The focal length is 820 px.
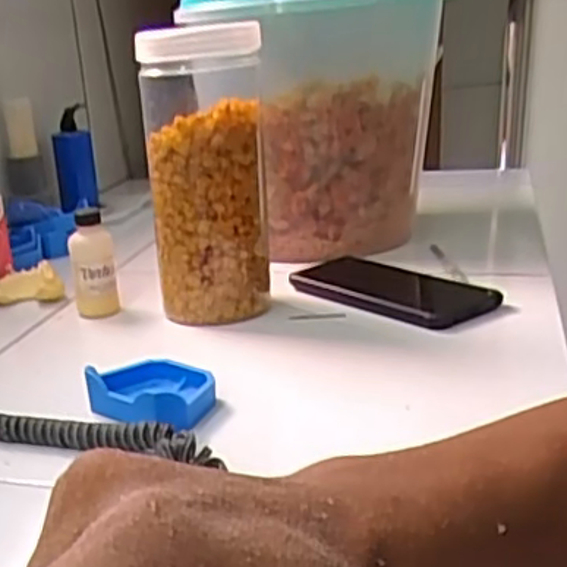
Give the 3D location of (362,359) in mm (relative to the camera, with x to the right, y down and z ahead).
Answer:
(55, 55, 588)

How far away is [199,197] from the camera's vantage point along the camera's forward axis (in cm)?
61.1

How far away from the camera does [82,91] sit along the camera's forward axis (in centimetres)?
126.2

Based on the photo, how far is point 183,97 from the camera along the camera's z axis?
0.616 metres

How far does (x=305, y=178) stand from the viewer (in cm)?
78.2

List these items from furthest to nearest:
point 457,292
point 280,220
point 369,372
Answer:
point 280,220
point 457,292
point 369,372

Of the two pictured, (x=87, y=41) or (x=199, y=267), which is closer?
(x=199, y=267)

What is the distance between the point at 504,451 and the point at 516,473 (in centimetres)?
1.4

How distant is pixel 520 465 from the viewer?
28.3 cm

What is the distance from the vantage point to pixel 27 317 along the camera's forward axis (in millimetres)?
716

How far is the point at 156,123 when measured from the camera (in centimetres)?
62.1

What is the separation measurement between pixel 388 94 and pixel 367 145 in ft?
0.152

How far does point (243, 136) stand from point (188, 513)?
0.458m

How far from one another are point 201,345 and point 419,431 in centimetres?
17.6

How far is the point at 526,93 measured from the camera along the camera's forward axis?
2031mm

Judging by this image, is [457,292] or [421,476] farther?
[457,292]

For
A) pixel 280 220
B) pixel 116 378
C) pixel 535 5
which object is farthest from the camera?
pixel 535 5

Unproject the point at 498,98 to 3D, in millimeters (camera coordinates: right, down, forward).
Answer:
(526, -446, 2250)

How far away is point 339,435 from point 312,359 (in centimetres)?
5.8

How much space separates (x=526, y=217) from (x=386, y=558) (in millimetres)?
802

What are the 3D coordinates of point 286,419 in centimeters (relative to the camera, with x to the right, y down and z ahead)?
(0.2, 9.9, 59.8)

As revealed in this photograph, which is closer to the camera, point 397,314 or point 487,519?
point 487,519

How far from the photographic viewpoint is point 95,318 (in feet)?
2.231
